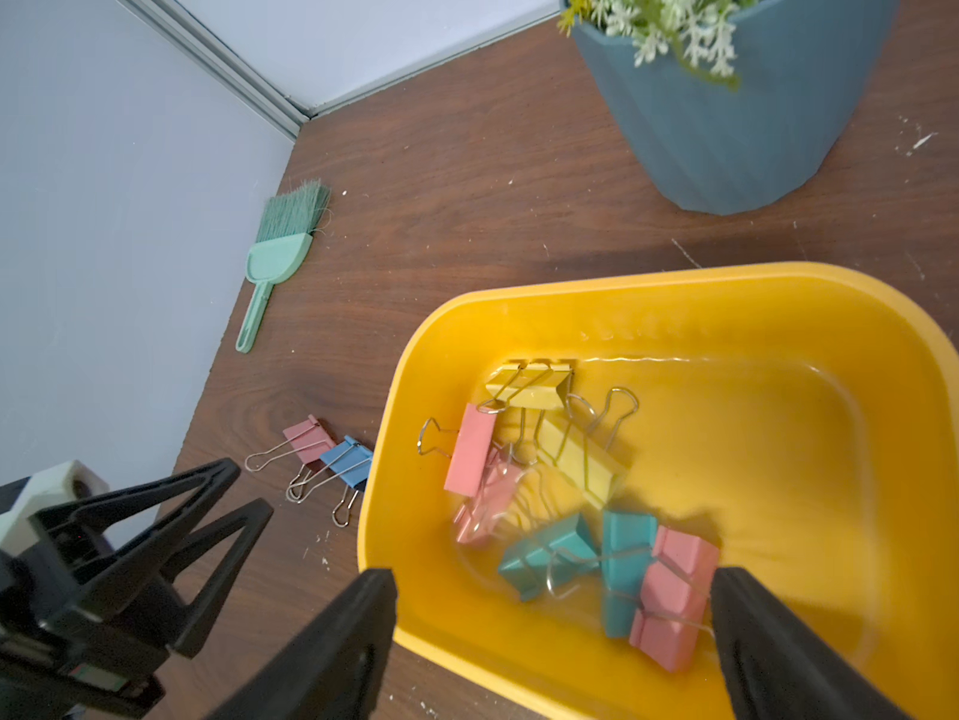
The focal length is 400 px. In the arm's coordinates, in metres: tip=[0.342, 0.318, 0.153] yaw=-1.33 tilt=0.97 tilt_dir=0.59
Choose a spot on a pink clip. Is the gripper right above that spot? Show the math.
Pink clip: pixel (475, 433)
Going straight down, the gripper lands at: (649, 578)
Error right in the image: about -0.099 m
Error up in the image: about 0.074 m
Image right, in the arm's axes = (cos(yaw), sin(yaw)) = (cos(-1.33), sin(-1.33)) = (0.238, -0.971)
Image up, in the arm's axes = (-sin(yaw), cos(yaw)) = (0.971, 0.238)
Move = error right * image right + error up * image up = -0.099 * (0.238, -0.971) + 0.074 * (0.971, 0.238) = (0.048, 0.114) m
Goal = tip + move = (0.342, 0.318) + (0.048, 0.114) = (0.390, 0.432) m
Distance to move = sqrt(0.048^2 + 0.114^2) = 0.124 m
Lined up (within 0.02 m)? 0.124 >= 0.02, so no
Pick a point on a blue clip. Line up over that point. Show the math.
Blue clip: pixel (523, 568)
Going straight down, the gripper lands at: (649, 578)
Error right in the image: about -0.066 m
Error up in the image: about 0.002 m
Image right, in the arm's axes = (cos(yaw), sin(yaw)) = (cos(-1.33), sin(-1.33)) = (0.238, -0.971)
Image up, in the arm's axes = (-sin(yaw), cos(yaw)) = (0.971, 0.238)
Move = error right * image right + error up * image up = -0.066 * (0.238, -0.971) + 0.002 * (0.971, 0.238) = (-0.014, 0.065) m
Goal = tip + move = (0.342, 0.318) + (-0.014, 0.065) = (0.328, 0.383) m
Distance to move = sqrt((-0.014)^2 + 0.065^2) = 0.066 m
Lined up before the move (within 0.02 m)? 0.066 >= 0.02, so no
